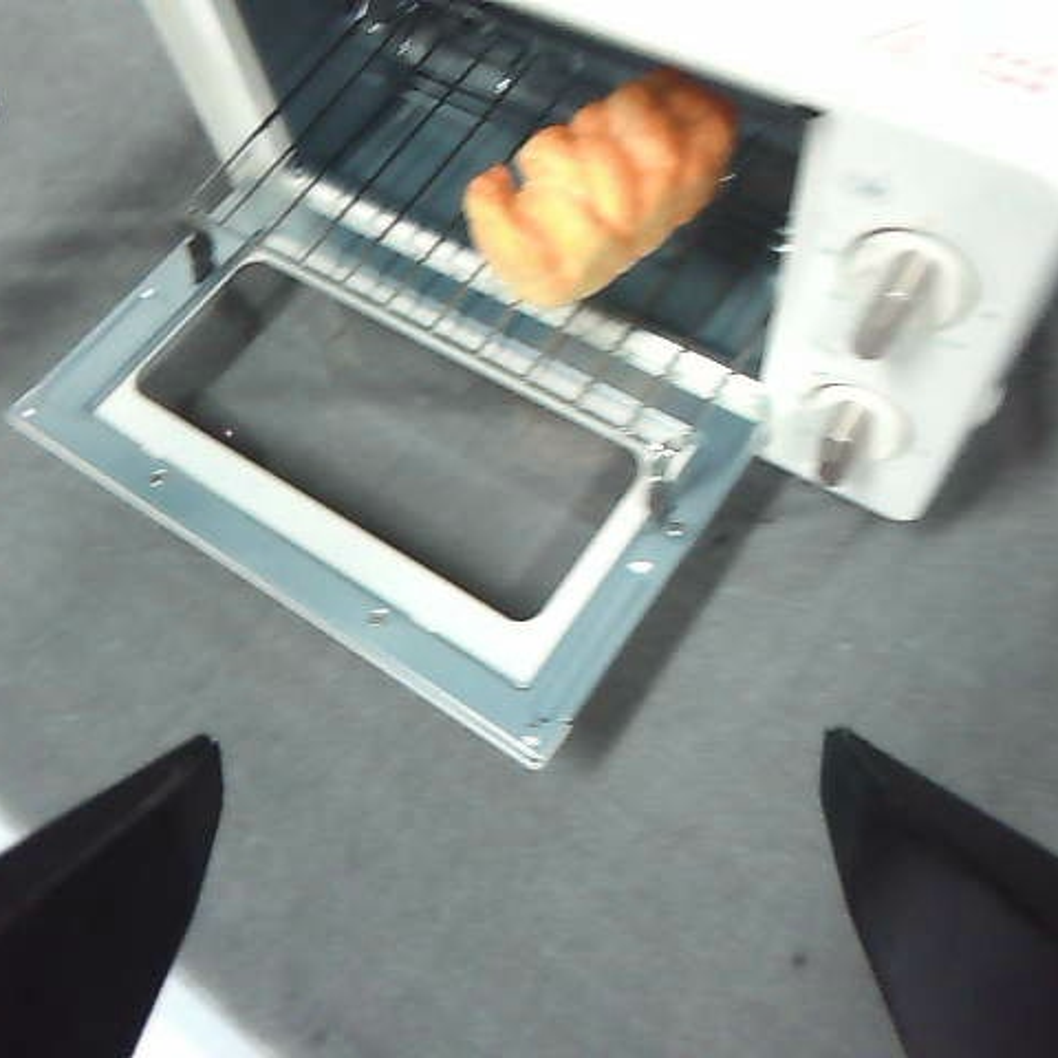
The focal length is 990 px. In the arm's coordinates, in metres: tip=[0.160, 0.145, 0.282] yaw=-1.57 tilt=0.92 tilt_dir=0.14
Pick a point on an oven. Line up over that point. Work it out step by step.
Oven: pixel (470, 474)
Going straight down, the gripper lands at: (641, 997)
Gap right in the picture ≈ -0.066 m
Gap up in the picture ≈ 0.217 m
Picture right, in the arm's axes = (cos(yaw), sin(yaw)) = (cos(-1.57), sin(-1.57)) = (0.001, -1.000)
Picture up, in the arm's axes = (-sin(yaw), cos(yaw)) = (1.000, 0.001)
Move = gap right * picture right + gap up * picture up = -0.066 * (0.001, -1.000) + 0.217 * (1.000, 0.001) = (0.217, 0.066) m
Goal = tip + move = (0.160, 0.145) + (0.217, 0.066) = (0.377, 0.211) m
Distance to move = sqrt(0.217^2 + 0.066^2) = 0.227 m
Lined up before the move (within 0.02 m)? 0.227 >= 0.02, so no
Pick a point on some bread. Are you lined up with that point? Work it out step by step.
Bread: pixel (613, 177)
Going straight down, the gripper lands at: (641, 997)
Gap right in the picture ≈ 0.010 m, ignoring height (the point only appears left of the landing spot because of the viewpoint)
Gap up in the picture ≈ 0.248 m
Picture right, in the arm's axes = (cos(yaw), sin(yaw)) = (cos(-1.57), sin(-1.57)) = (0.001, -1.000)
Picture up, in the arm's axes = (-sin(yaw), cos(yaw)) = (1.000, 0.001)
Move = gap right * picture right + gap up * picture up = 0.010 * (0.001, -1.000) + 0.248 * (1.000, 0.001) = (0.248, -0.010) m
Goal = tip + move = (0.160, 0.145) + (0.248, -0.010) = (0.408, 0.135) m
Distance to move = sqrt(0.248^2 + (-0.010)^2) = 0.248 m
Lined up (within 0.02 m)? 0.248 >= 0.02, so no
